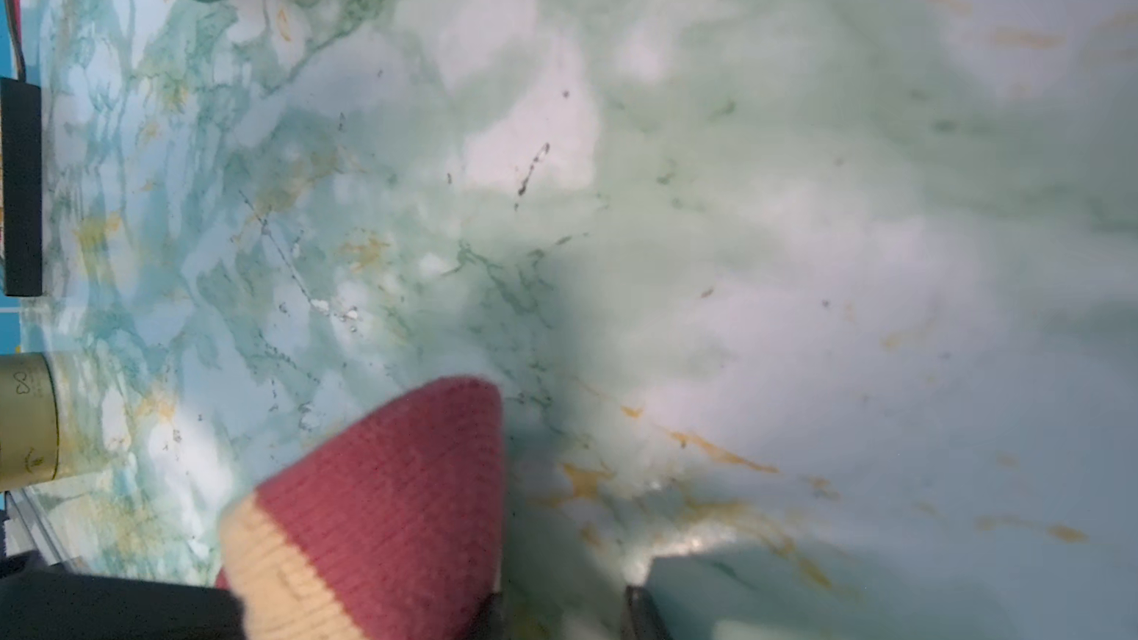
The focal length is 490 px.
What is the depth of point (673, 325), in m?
0.090
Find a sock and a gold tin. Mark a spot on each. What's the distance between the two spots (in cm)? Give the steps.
Sock: pixel (361, 547), depth ≈ 7.7 cm
Gold tin: pixel (9, 436), depth ≈ 35.5 cm
Gap in the image plane ≈ 37.1 cm
Depth gap = 35.5 − 7.7 = 27.8 cm
Total distance = √(gap in the image plane² + depth gap²) = √(37.1² + 27.8²) = 46.4 cm
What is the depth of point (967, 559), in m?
0.068
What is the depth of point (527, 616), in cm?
11.4
